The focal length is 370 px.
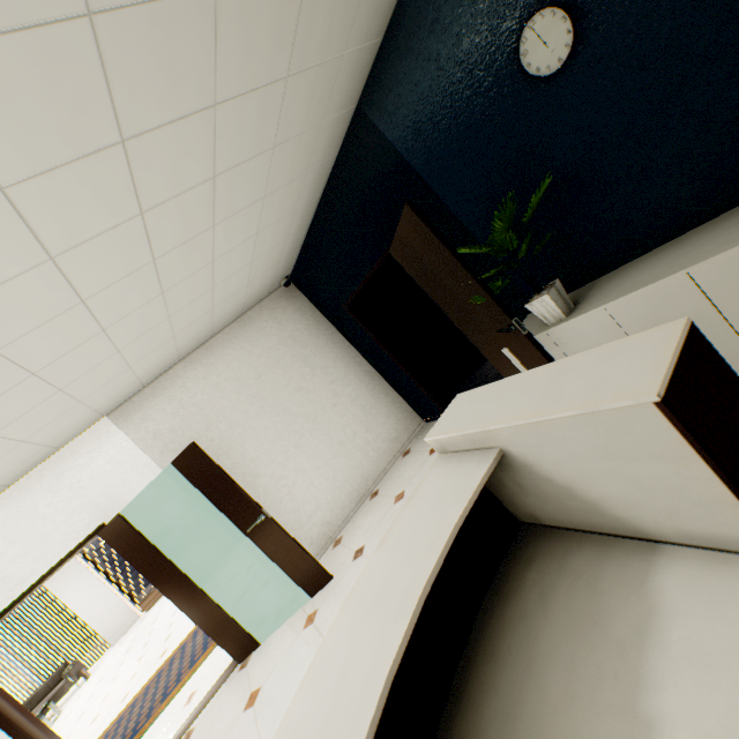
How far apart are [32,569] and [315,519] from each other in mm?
2848

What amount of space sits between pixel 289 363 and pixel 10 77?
409cm

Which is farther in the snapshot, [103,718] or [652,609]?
[103,718]

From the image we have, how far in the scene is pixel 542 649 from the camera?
3.22 feet

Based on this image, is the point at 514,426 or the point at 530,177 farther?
the point at 530,177

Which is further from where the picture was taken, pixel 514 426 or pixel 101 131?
pixel 101 131

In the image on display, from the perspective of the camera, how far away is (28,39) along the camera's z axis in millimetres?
1115

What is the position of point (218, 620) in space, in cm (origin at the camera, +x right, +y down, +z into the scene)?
(-161, 269, 395)

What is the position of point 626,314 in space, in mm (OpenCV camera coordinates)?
(1502, -321, 2160)

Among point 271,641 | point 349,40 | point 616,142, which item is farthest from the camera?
point 271,641

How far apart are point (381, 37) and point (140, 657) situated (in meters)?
10.9

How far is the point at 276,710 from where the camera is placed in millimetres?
2906

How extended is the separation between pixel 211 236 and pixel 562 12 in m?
2.51

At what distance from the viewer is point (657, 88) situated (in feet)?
6.03

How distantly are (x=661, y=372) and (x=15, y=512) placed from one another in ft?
17.3

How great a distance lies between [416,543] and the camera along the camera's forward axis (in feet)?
3.55

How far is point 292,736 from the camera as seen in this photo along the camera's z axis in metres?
0.84

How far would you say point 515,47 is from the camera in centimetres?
208

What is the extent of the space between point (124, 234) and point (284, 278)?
3.19 m

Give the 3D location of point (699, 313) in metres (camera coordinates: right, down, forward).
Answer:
(1.71, -0.29, 1.92)

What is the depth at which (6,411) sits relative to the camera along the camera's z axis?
2.61 metres

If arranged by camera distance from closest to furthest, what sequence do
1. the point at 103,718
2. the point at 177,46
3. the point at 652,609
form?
1. the point at 652,609
2. the point at 177,46
3. the point at 103,718

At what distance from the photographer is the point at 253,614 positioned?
4.23m
